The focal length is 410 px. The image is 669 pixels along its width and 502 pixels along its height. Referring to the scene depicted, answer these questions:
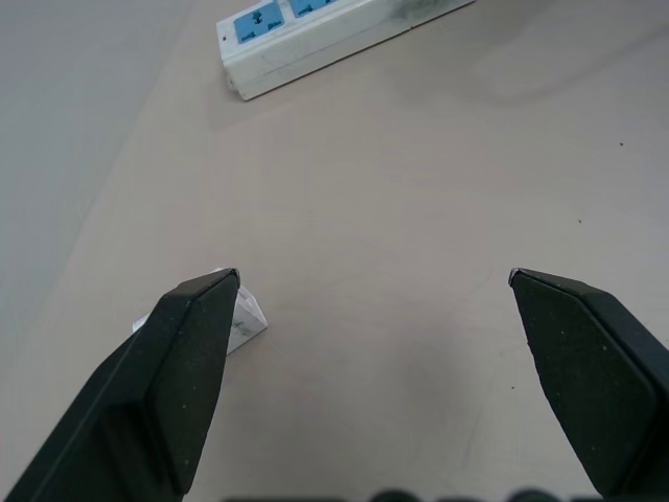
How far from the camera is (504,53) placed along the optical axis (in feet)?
0.769

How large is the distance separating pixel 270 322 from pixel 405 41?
201 millimetres

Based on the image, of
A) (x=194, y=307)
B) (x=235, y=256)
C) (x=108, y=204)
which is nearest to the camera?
(x=194, y=307)

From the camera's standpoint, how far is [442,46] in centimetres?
25.3

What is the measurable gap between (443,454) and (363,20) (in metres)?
0.246

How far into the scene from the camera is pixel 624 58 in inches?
8.17

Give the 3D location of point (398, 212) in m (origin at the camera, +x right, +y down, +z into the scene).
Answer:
(0.031, -0.019, 0.202)

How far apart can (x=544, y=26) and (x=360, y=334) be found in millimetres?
208

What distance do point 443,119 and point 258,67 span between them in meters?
0.127

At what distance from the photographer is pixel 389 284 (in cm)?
18.2

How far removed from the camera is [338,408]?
158mm

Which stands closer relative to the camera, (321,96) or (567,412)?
(567,412)

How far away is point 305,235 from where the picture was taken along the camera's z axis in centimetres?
21.1

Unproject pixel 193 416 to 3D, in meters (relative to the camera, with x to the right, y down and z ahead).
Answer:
(-0.025, 0.030, 0.074)

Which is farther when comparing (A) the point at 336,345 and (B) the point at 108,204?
(B) the point at 108,204

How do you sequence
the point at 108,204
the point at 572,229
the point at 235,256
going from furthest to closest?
the point at 108,204, the point at 235,256, the point at 572,229

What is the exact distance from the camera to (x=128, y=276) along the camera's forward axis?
9.38 inches

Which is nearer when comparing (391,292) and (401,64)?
(391,292)

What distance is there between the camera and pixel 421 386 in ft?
0.498

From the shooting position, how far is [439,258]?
7.11 inches

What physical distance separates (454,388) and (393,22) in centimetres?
22.9

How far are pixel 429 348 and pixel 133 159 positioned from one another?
24.9 cm

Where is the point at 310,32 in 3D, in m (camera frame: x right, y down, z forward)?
(-0.015, -0.137, 0.256)
